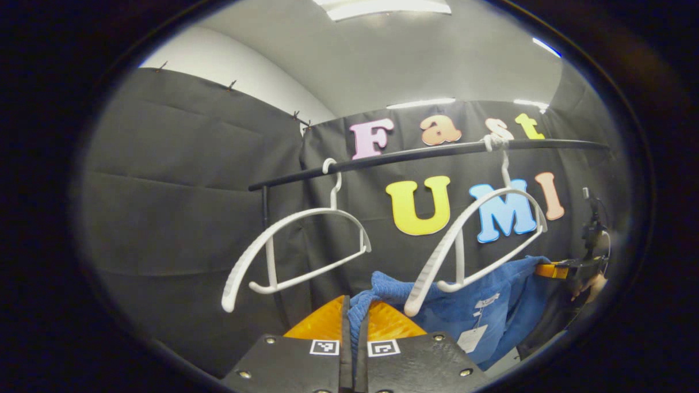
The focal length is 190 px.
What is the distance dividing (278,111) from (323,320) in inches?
56.85

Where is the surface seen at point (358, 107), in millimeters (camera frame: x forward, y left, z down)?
(2842, -158, -1736)

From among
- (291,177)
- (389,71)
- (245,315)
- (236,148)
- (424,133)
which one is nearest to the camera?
(291,177)

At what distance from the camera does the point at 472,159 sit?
847 millimetres

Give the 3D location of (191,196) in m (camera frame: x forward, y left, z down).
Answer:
(0.566, 0.668, -0.005)

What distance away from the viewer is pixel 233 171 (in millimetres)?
790

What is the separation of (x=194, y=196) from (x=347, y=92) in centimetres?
267.7

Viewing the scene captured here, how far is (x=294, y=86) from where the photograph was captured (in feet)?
6.68

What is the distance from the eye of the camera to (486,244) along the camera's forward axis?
655 mm

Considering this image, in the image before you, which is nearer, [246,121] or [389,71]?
[246,121]

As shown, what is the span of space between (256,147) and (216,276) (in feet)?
2.65

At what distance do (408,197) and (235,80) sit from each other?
4.545 ft

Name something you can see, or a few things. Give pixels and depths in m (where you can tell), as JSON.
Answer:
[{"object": "blue garment", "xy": [488, 304]}, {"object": "black rail", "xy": [419, 155], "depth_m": 0.267}]

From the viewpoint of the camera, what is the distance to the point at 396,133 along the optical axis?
3.546 feet

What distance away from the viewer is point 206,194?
0.64 meters

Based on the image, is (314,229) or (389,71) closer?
(314,229)

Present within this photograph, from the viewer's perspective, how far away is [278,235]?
2.976ft

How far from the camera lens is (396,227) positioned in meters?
0.87
